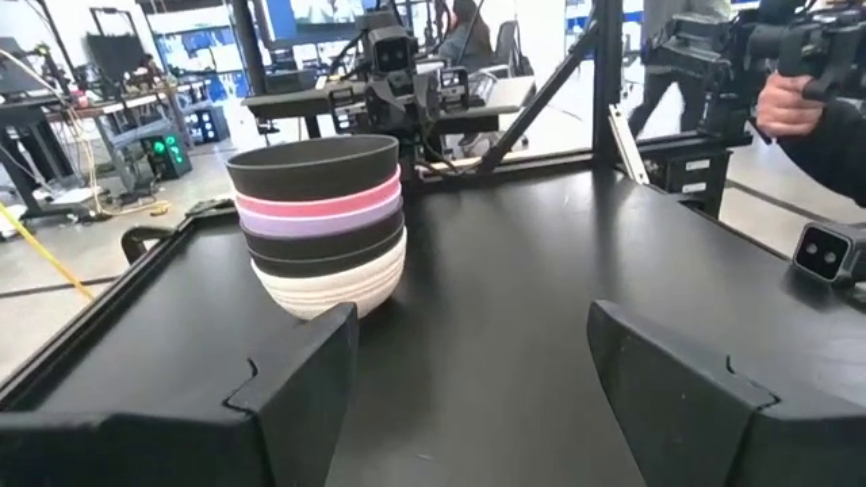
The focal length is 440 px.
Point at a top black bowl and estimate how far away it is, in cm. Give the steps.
Location: (314, 169)
Opposite edges: (233, 181), (396, 158)
Size in pixels = √((396 - 233)² + (181 - 158)²) = 165 px
Actual size ≈ 13.2 cm
Distance = focal length · actual size / size in pixels = 440 · 13.2 / 165 = 35.2 cm
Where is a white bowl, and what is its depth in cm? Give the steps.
Location: (361, 286)
Opposite edges: (273, 297), (402, 268)
Size in pixels = √((402 - 273)² + (297 - 268)²) = 132 px
Actual size ≈ 11.7 cm
Distance = focal length · actual size / size in pixels = 440 · 11.7 / 132 = 39.0 cm
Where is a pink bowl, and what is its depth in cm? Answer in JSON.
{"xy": [344, 204], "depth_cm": 34.5}
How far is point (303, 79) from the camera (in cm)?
123.9
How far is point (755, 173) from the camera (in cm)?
301.8
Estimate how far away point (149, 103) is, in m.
4.748
